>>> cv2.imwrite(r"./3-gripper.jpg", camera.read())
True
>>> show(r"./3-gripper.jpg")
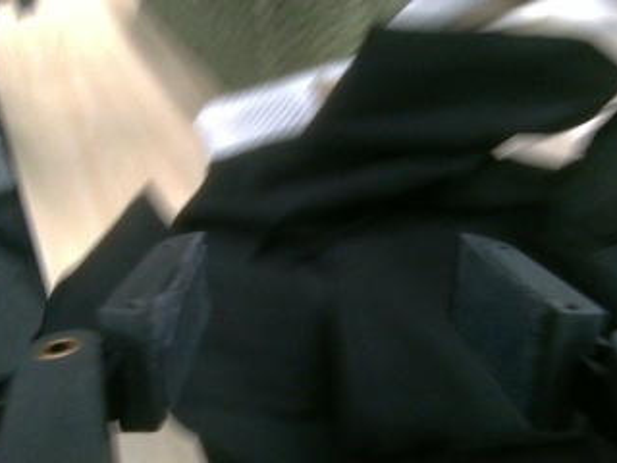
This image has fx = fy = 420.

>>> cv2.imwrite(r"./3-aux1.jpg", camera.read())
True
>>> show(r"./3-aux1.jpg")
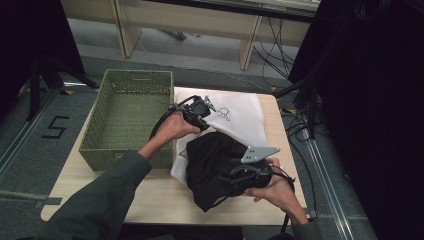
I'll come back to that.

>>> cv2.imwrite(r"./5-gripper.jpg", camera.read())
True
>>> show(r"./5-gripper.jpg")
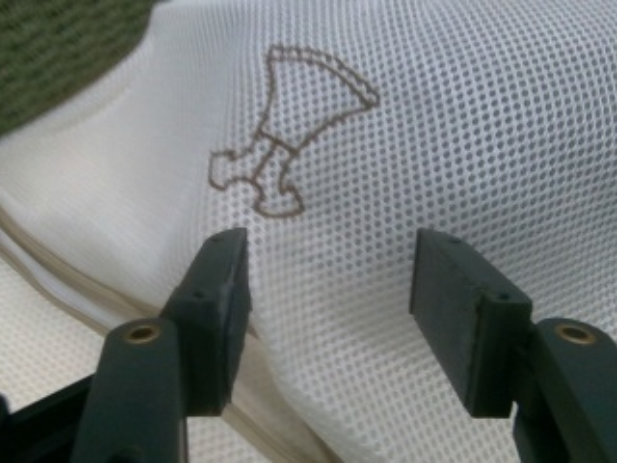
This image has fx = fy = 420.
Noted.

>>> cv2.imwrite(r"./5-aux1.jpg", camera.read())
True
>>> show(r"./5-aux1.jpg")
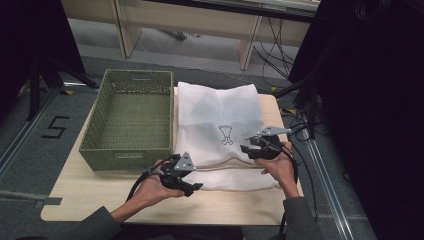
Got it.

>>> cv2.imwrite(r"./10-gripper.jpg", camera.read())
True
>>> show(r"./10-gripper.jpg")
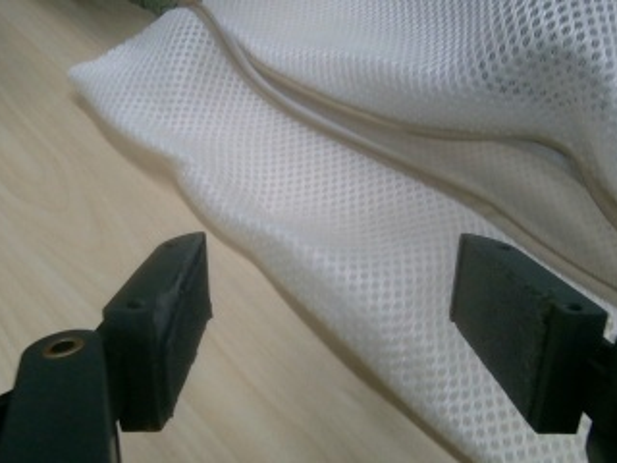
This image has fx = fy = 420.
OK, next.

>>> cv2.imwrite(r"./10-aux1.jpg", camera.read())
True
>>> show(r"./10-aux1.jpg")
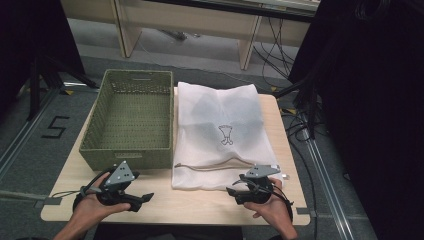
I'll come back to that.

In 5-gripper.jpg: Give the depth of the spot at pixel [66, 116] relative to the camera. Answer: Approx. 26.7 centimeters
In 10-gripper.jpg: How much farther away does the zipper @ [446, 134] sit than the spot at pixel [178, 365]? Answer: Approx. 10.9 centimeters
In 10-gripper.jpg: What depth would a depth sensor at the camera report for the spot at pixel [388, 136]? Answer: Approx. 19.8 centimeters
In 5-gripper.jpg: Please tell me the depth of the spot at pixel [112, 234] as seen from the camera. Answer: Approx. 21.1 centimeters
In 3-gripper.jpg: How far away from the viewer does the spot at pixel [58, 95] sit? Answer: Approx. 32.3 centimeters
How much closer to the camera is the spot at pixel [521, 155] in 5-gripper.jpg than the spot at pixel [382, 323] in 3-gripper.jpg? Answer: 10.1 centimeters
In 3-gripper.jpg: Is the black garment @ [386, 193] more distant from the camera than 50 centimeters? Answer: Nope
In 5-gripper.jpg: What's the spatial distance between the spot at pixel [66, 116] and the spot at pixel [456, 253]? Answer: Approx. 27.1 centimeters
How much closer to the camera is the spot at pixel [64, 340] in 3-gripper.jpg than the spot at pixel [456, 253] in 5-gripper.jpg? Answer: 2.7 centimeters
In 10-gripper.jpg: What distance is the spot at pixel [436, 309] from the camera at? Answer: Approx. 15.8 centimeters
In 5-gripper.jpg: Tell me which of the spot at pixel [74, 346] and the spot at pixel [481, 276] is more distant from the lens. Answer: The spot at pixel [74, 346]
